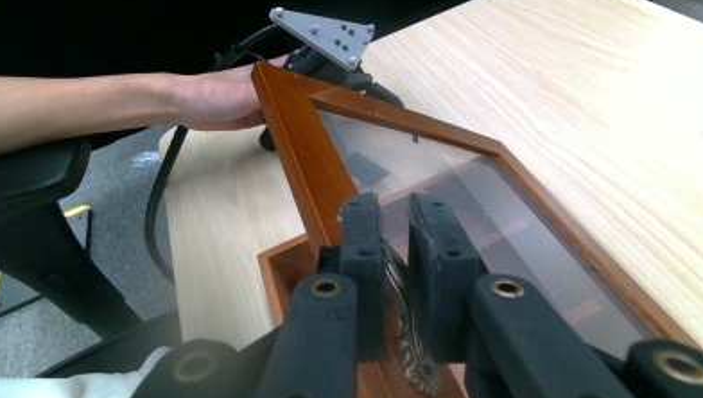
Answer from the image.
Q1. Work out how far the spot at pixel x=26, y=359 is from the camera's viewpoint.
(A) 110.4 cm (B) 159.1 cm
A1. A

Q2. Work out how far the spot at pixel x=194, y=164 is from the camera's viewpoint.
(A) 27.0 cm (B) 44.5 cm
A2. B

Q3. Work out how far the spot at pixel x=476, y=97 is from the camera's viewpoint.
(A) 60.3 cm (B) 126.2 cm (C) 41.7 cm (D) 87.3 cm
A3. C

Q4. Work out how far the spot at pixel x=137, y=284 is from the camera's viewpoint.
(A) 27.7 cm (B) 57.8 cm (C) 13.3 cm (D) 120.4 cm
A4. D

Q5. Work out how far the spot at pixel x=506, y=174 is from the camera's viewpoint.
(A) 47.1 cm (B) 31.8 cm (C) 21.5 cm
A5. B

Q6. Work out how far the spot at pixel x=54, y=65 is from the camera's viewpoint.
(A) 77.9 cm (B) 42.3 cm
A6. A

